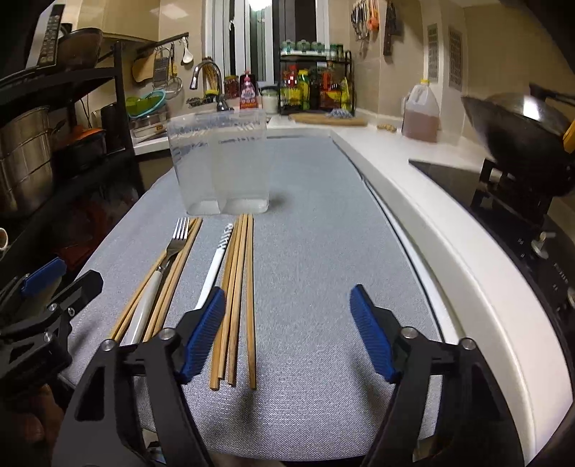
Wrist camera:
<question>Camera distance of the spot at (221, 129)?</question>
<answer>Its depth is about 261 mm.</answer>
<question>Camera distance of the spot at (343, 101)?</question>
<answer>Its depth is about 987 mm.</answer>
<question>Camera distance of the spot at (110, 313)?</question>
<answer>Its depth is about 176 mm.</answer>
<question>Camera distance of the spot at (293, 185)?</question>
<answer>Its depth is about 411 mm.</answer>
<question>Camera distance of the spot at (289, 405)?</question>
<answer>Its depth is about 124 mm.</answer>
<question>Camera distance of the spot at (187, 357)?</question>
<answer>Its depth is about 62 mm.</answer>
<question>From where this photo was taken, how far away is the spot at (182, 104)?</question>
<answer>Roughly 1091 mm.</answer>
